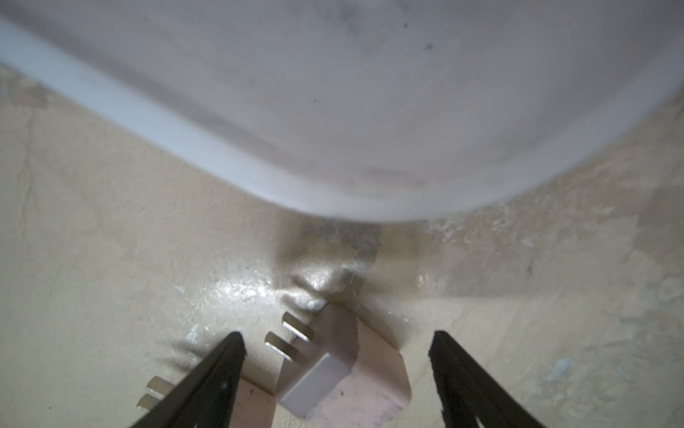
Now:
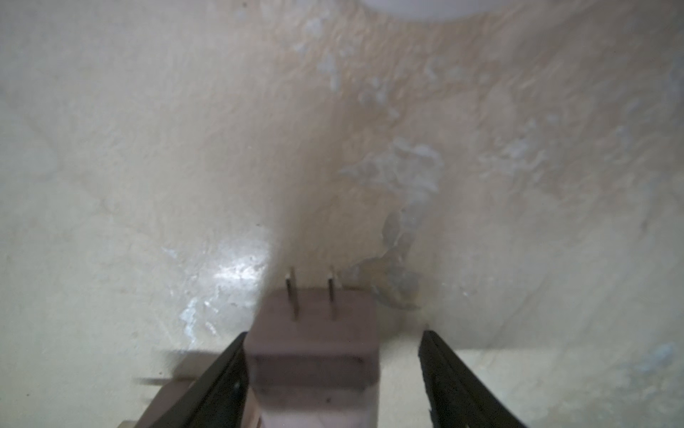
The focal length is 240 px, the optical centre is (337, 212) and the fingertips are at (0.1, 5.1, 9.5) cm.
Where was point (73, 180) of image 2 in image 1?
[108, 235]
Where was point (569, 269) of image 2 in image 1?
[481, 301]
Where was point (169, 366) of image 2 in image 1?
[172, 380]
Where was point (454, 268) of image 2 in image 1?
[396, 300]
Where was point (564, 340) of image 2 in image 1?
[486, 356]
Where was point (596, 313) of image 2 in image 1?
[506, 335]
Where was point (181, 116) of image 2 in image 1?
[193, 192]
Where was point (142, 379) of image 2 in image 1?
[149, 391]
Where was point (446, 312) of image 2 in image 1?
[394, 334]
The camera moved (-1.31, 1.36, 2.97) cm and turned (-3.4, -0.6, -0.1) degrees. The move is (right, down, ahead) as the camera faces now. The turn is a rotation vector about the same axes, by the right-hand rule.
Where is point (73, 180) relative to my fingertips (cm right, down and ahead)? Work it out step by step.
In image 1: (108, 235)
Lens distortion: small
With the camera's turn undone = (108, 235) rotated by (3.4, 0.6, 0.1) degrees = (114, 220)
Parallax in x = 114 - 73 = 41 px
Pixels from centre = 114 - 337 = -223 px
Depth = (focal length · move right - pixels from centre · move ahead) / parallax = (240 · (-1.31) - (-223) · 2.97) / 41 = (-314.4 - (-662.31)) / 41 = 347.91 / 41 = 8.5 cm
Right of the camera = (x - centre x) · depth / focal length = (73 - 337) · 8.5 / 240 = -9.3 cm
Down from the camera = (y - centre y) · depth / focal length = (180 - 212) · 8.5 / 240 = -1.1 cm
From the fingertips = (right, down, depth) - fingertips = (-9.3, -1.1, 8.5) - (0.1, 5.1, 9.5) = (-9.4, -6.2, -1.0) cm
If I closed now, would that point be between the fingertips? no
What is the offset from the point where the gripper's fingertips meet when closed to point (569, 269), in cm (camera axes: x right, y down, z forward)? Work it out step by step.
In image 1: (481, 301)
Lens distortion: small
With the camera's turn undone = (481, 301) rotated by (3.4, 0.6, 0.1) degrees = (481, 286)
Parallax in x = 481 - 569 = -88 px
Pixels from centre = 481 - 337 = 144 px
Depth = (focal length · move right - pixels from centre · move ahead) / parallax = (240 · (-1.31) - 144 · 2.97) / (-88) = (-314.4 - 427.68) / (-88) = -742.08 / (-88) = 8.4 cm
Right of the camera ≈ 8.2 cm
Down from the camera ≈ 1.8 cm
From the fingertips = (right, down, depth) - fingertips = (8.2, 1.8, 8.4) - (0.1, 5.1, 9.5) = (8.1, -3.3, -1.1) cm
If I closed now, would that point be between the fingertips? no
